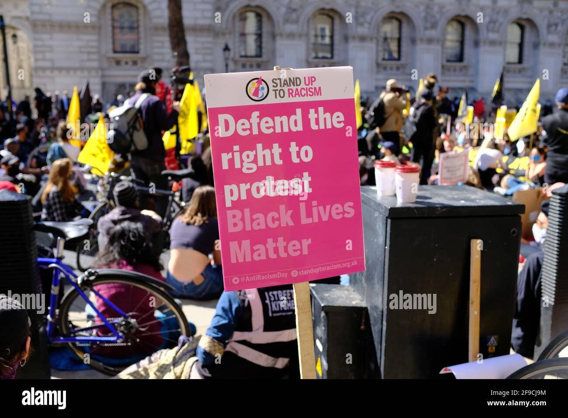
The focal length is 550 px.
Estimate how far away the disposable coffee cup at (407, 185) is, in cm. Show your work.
Opposite edges: (407, 163), (407, 203)
Physical span ≈ 20.4 cm
Span in the image = 203 − 163 = 40 px
Distance from the camera = focal length × physical span ÷ span in the image = 550 × 20.4 ÷ 40 = 280.5 cm
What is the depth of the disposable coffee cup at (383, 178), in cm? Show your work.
Opposite edges: (385, 160), (385, 196)
Physical span ≈ 19.7 cm
Span in the image = 196 − 160 = 36 px
Distance from the camera = focal length × physical span ÷ span in the image = 550 × 19.7 ÷ 36 = 301.0 cm
